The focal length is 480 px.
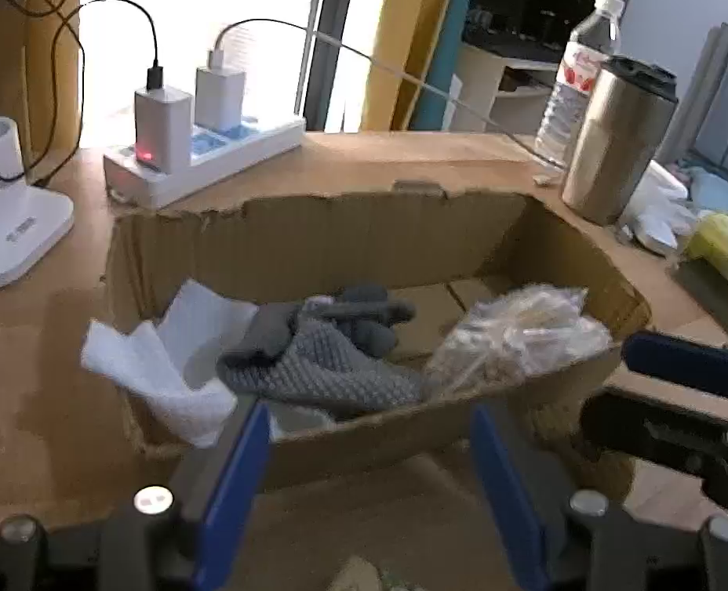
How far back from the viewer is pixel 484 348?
7.20 inches

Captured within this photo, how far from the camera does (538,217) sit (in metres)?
0.31

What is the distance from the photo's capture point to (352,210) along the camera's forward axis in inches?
10.09

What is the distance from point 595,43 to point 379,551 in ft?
1.73

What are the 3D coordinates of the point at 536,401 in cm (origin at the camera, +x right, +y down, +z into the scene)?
(8.1, 5.0, 21.3)

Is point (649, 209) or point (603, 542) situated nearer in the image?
point (603, 542)

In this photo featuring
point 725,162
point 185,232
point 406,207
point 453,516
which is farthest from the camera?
point 725,162

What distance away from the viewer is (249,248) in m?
0.24

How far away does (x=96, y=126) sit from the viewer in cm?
173.1

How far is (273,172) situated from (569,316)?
0.927ft

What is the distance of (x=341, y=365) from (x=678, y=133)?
7.265 ft

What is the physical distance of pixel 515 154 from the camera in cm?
55.1

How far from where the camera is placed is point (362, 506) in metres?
0.20

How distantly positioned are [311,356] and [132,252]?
104 millimetres

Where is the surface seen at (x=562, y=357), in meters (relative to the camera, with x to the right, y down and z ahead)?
(0.094, 0.030, 0.214)

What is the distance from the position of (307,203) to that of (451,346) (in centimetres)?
10.4

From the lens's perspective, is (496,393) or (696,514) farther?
(696,514)

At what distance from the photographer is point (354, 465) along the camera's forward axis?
0.20 m

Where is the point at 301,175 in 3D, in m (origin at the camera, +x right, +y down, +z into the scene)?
(-0.055, -0.105, 0.410)

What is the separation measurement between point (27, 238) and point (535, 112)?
161.4 cm

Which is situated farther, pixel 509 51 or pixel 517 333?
pixel 509 51

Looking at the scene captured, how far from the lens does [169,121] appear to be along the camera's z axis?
0.975 ft

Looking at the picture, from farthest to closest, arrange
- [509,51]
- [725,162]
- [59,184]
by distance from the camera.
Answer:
[725,162], [509,51], [59,184]
